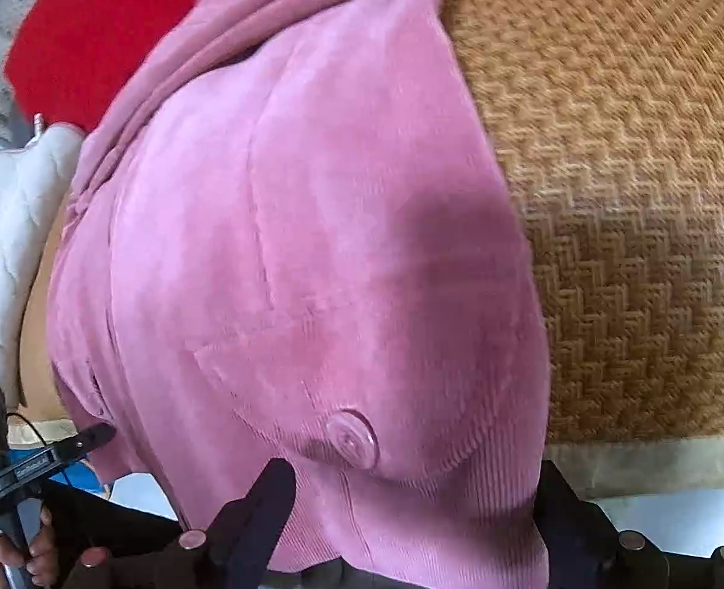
<question>Tell me the distance from the viewpoint to point (156, 150).</question>
<answer>That's 15.1cm.</answer>
<question>Point to the shirt.</question>
<answer>(308, 266)</answer>
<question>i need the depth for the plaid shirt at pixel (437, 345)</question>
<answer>I can't spot any plaid shirt.</answer>
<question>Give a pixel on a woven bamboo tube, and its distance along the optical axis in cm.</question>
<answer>I don't see the woven bamboo tube anywhere in the frame.</answer>
